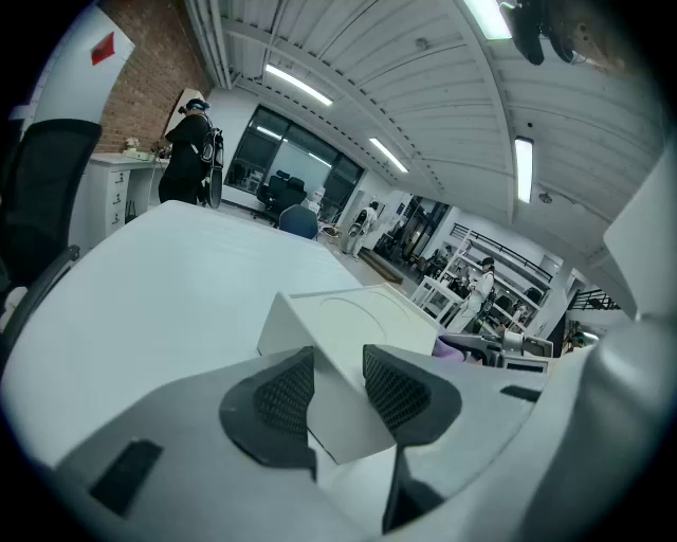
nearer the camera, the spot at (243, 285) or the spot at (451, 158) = The spot at (243, 285)
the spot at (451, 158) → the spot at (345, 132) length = 8.9 ft
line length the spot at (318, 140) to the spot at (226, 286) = 16.5 ft
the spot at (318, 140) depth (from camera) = 12.1 ft
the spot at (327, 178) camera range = 14.2 ft
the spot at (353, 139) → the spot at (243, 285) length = 15.9 ft
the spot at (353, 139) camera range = 11.7 ft
